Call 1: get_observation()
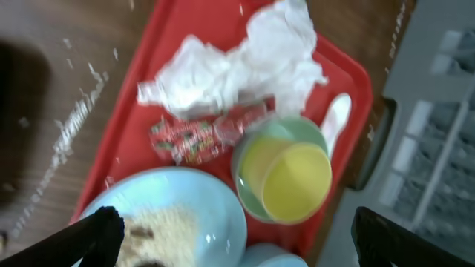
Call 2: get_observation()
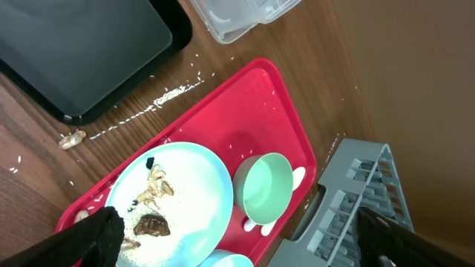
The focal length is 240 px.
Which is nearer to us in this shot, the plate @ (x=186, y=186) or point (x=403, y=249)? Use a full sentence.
Of the plate @ (x=186, y=186) and point (x=403, y=249), the shallower in depth is point (x=403, y=249).
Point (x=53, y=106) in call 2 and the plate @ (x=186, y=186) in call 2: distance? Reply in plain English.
Straight-line distance, point (x=53, y=106) in call 2 to the plate @ (x=186, y=186) in call 2: 18.3 centimetres.
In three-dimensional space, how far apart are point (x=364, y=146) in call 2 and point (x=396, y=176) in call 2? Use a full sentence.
Point (x=396, y=176) in call 2 lies at a distance from point (x=364, y=146) in call 2 of about 14.2 centimetres.
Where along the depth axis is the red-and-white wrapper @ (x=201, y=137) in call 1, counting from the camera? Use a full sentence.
In camera coordinates, the red-and-white wrapper @ (x=201, y=137) in call 1 has a depth of 25.4 centimetres.
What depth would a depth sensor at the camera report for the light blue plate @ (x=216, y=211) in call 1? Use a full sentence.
In camera coordinates, the light blue plate @ (x=216, y=211) in call 1 has a depth of 28.0 centimetres.
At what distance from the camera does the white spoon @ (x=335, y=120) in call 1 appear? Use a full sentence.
The camera sees the white spoon @ (x=335, y=120) in call 1 at a depth of 32.1 centimetres.
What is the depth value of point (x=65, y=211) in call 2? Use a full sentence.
Relative to the camera, point (x=65, y=211) in call 2 sits at a depth of 26.0 centimetres.
